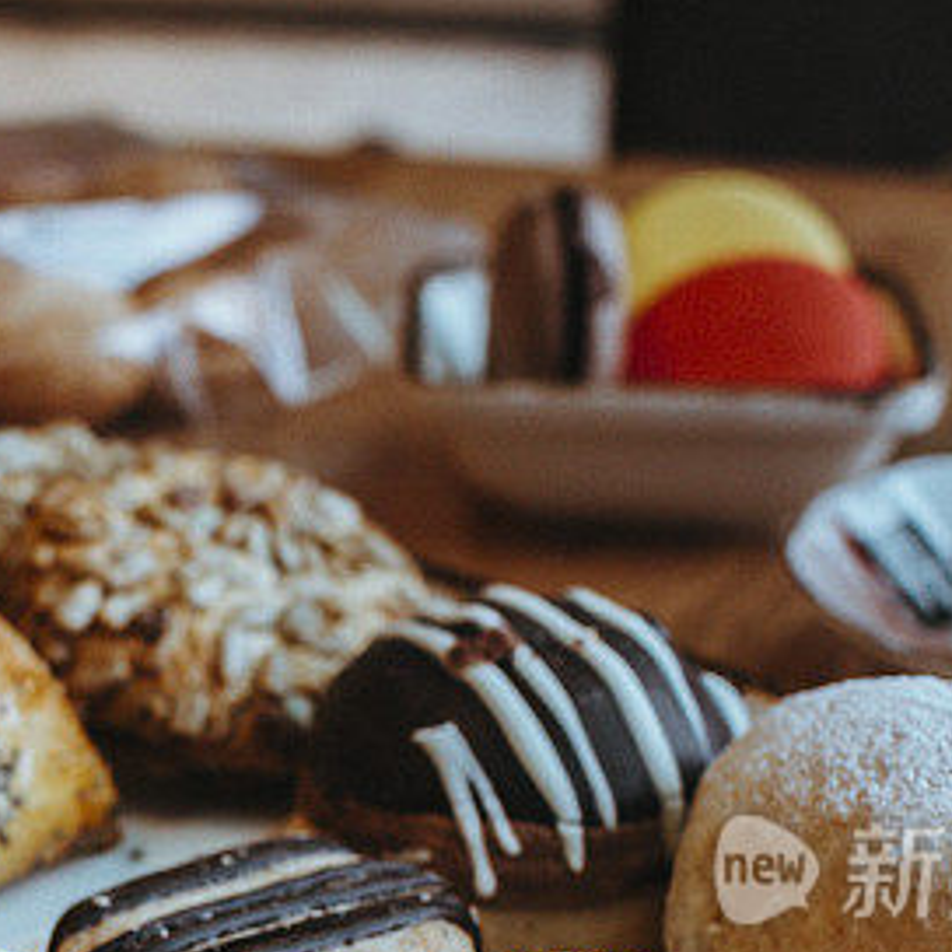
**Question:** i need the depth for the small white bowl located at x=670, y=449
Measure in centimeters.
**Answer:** Depth: 52.9 cm.

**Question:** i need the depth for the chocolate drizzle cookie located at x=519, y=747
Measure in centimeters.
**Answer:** Depth: 40.9 cm.

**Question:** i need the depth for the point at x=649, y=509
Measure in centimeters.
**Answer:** Depth: 54.4 cm.

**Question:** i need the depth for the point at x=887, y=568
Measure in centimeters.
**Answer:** Depth: 48.9 cm.

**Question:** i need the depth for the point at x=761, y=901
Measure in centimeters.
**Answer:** Depth: 37.7 cm.

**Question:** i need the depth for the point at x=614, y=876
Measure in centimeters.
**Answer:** Depth: 40.9 cm.

